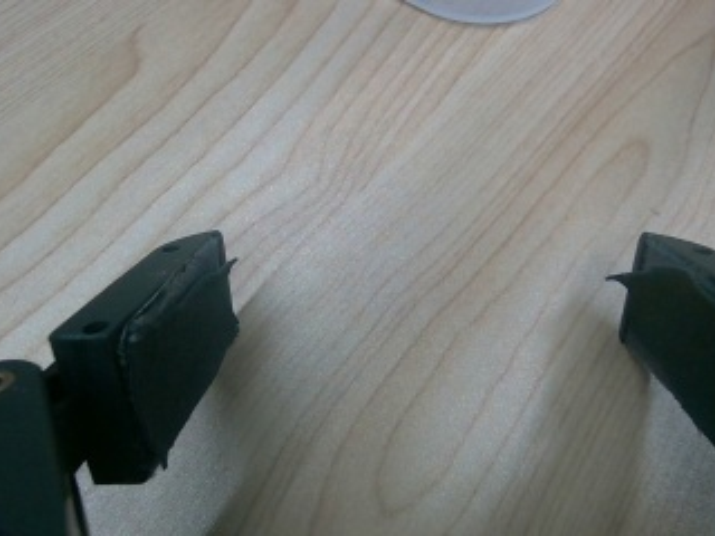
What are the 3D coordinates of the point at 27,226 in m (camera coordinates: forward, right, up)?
(0.114, -0.074, 0.009)

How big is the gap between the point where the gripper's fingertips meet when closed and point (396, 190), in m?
0.026

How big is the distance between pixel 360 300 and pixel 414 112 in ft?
0.169

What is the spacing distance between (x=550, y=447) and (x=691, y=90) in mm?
102

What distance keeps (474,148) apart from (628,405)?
0.217 feet

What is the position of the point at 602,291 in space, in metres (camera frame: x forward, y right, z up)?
(0.101, 0.053, -0.005)

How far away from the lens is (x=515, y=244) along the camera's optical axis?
0.348ft

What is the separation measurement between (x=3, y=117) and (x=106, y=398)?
0.102 metres

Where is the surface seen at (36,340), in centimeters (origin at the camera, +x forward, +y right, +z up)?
(10.3, -6.6, -1.5)

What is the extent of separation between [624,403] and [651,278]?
1.09 inches

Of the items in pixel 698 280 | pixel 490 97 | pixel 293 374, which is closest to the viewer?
pixel 698 280

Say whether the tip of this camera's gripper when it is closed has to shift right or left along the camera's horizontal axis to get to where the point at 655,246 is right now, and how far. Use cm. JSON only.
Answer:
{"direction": "right", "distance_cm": 3.4}

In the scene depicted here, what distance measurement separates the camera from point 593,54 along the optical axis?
0.128 m

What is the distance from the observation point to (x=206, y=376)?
0.087m

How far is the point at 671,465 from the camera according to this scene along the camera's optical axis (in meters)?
0.087

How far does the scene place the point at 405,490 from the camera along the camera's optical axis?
88 mm

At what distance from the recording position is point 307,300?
0.103 metres

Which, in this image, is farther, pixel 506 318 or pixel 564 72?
pixel 564 72

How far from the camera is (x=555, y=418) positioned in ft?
0.299

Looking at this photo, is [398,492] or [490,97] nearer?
[398,492]

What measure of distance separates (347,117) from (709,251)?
0.274 ft

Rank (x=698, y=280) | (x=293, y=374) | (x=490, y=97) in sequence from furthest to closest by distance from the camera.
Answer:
(x=490, y=97)
(x=293, y=374)
(x=698, y=280)

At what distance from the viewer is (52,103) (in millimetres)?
128

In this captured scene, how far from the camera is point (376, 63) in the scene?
0.421 ft

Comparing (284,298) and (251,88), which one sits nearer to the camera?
(284,298)

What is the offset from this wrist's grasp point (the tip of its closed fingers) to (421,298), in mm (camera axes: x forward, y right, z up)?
(-10, -4, 0)

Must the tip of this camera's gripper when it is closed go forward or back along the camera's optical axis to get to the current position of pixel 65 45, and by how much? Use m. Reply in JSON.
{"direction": "forward", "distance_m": 0.025}
